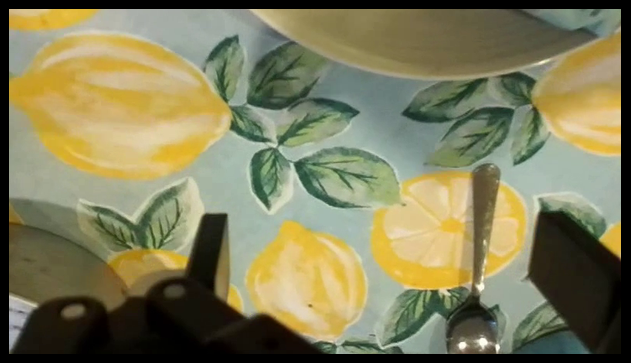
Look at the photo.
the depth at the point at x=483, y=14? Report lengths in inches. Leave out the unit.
8.3

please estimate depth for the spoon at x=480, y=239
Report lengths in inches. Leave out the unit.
11.5

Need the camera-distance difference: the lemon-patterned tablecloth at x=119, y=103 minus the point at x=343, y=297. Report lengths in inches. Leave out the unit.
-2.8

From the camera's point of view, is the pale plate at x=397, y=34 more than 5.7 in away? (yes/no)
Yes

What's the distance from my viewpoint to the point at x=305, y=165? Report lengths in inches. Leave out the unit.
10.3

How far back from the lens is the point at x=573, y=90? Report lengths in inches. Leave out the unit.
9.9

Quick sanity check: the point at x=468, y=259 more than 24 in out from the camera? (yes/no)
No

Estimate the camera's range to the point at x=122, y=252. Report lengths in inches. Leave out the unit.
11.1

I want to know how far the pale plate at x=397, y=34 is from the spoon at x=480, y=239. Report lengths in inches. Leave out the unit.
5.1

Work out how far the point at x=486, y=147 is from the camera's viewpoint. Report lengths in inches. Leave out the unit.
10.4

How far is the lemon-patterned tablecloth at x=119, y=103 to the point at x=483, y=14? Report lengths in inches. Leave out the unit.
5.9

